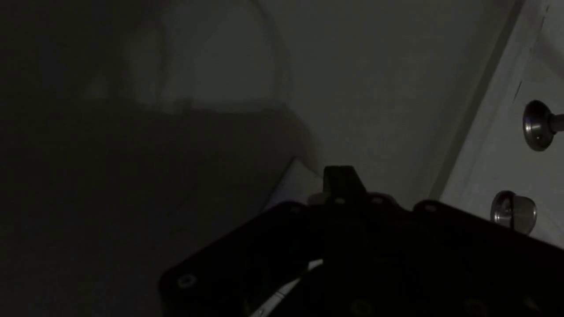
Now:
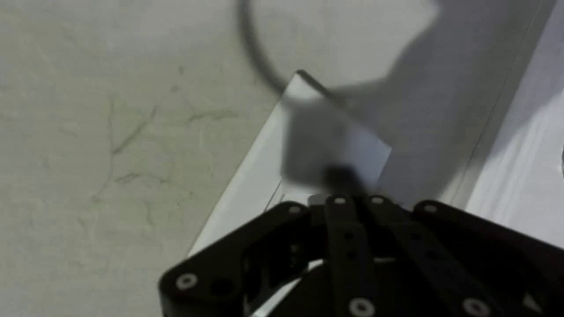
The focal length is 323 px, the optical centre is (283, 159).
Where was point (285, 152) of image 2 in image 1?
hidden
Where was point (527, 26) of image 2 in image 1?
[461, 119]
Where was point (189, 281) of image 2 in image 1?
on the gripper
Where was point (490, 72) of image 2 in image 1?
[434, 153]
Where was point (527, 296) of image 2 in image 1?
on the gripper
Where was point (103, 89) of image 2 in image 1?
[164, 172]
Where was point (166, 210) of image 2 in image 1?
hidden
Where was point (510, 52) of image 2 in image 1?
[449, 138]
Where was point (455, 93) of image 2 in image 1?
[408, 169]
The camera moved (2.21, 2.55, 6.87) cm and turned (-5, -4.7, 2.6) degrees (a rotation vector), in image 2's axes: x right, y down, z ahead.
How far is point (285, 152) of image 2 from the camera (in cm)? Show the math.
In image 1: hidden, so can't triangulate
Depth by eye: about 18.5 cm
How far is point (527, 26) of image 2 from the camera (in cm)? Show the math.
In image 1: (461, 119)
Lens distortion: small
With the camera's turn undone = (461, 119) rotated by (5, 4.7, -2.6) degrees = (498, 78)
Shift in y = 78 - 26 = 52 px
Pixels from centre = 78 - 159 = -81 px
Depth = (focal length * move down - pixels from centre * move ahead) / shift = (323 * 2.55 - (-81) * 6.87) / 52 = (823.65 - (-556.47)) / 52 = 1380.12 / 52 = 26.5 cm
